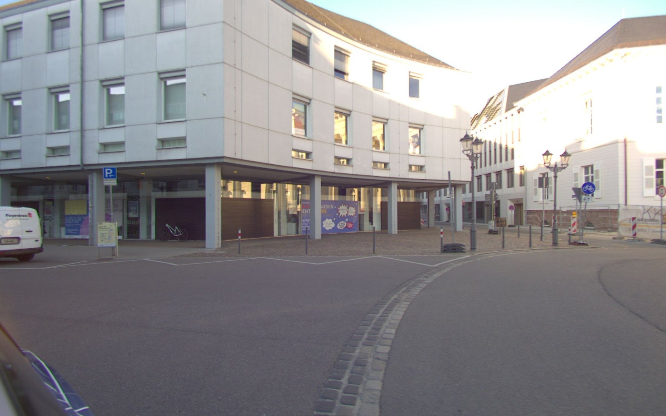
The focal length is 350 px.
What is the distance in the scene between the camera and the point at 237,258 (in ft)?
39.6

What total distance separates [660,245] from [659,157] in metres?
11.8

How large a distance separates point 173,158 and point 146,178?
5.53m

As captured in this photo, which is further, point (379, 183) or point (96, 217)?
point (379, 183)

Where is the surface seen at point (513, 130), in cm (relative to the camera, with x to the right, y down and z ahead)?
(2136, -854, 3978)

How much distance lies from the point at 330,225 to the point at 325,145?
20.3ft

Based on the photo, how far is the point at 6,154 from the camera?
17669 mm

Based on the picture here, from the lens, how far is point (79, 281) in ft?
24.9

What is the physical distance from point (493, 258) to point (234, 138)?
35.3 ft

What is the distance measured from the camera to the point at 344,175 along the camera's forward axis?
20.4m

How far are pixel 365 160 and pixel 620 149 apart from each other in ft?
64.9

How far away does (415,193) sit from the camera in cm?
2794

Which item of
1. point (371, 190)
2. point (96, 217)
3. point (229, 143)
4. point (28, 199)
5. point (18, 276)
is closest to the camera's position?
point (18, 276)

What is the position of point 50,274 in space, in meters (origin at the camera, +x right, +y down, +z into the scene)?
(-6.94, 1.64, 8.66)

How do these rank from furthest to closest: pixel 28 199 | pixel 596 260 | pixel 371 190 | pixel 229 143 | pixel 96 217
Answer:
1. pixel 371 190
2. pixel 28 199
3. pixel 96 217
4. pixel 229 143
5. pixel 596 260

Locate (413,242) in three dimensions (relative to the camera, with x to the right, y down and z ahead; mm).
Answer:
(4640, 1864, 18751)

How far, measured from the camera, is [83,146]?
1586 centimetres

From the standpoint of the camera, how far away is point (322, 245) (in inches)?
649

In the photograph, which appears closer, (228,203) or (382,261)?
(382,261)

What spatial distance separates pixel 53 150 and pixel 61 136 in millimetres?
1181

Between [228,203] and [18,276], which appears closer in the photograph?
[18,276]

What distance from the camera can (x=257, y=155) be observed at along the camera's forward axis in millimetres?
15452

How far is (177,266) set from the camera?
1005 centimetres
